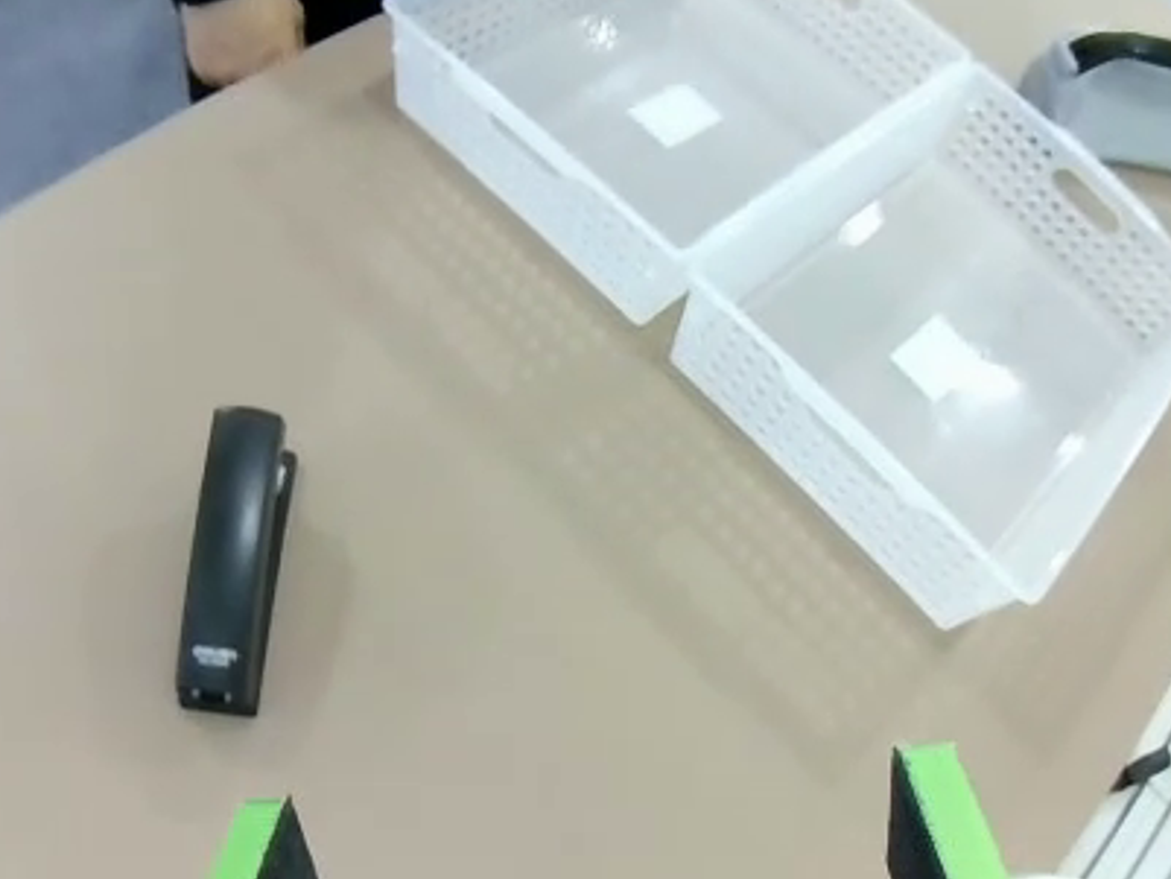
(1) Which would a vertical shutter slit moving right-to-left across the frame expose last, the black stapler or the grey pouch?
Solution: The black stapler.
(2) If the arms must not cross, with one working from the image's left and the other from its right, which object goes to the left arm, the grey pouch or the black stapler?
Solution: The black stapler.
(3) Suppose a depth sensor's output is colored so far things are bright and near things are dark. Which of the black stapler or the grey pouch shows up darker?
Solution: The black stapler.
